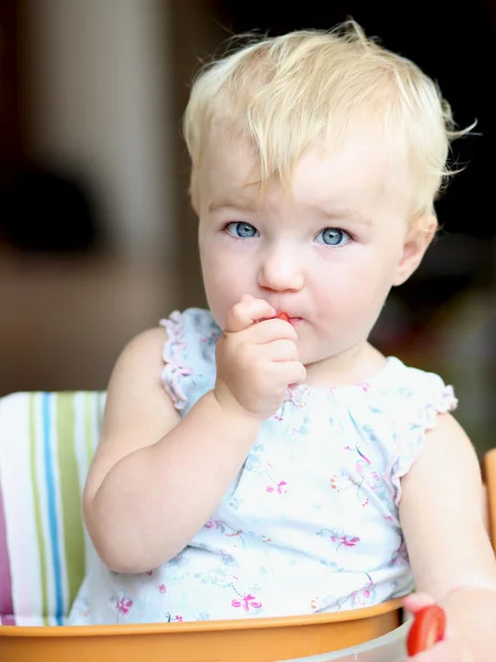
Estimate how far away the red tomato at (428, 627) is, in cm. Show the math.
Edges: (432, 604), (420, 652)
True span ≈ 2.1 cm
Span in the image = √((432 − 420)² + (652 − 604)²) = 49 px
Focal length ≈ 1880 px
Depth = focal length × true span / span in the image = 1880 × 2.1 / 49 = 80.6 cm
